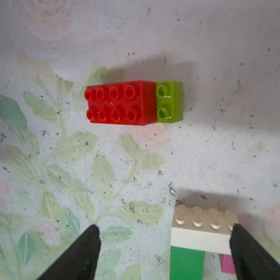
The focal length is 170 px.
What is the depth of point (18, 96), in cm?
18.7
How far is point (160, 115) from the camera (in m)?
0.139
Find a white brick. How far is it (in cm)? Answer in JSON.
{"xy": [202, 228], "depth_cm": 15.2}
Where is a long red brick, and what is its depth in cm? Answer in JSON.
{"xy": [120, 102], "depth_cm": 13.8}
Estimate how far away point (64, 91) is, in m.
0.178
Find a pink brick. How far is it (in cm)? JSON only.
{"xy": [227, 264], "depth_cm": 15.2}
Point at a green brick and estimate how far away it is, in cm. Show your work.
Position in the image: (186, 263)
Opposite edges: (170, 263), (203, 265)
Span in the image = √((203 − 170)² + (265 − 263)²) = 33 px
Physical span ≈ 3.1 cm
Depth = focal length × physical span / span in the image = 170 × 3.1 / 33 = 16.0 cm
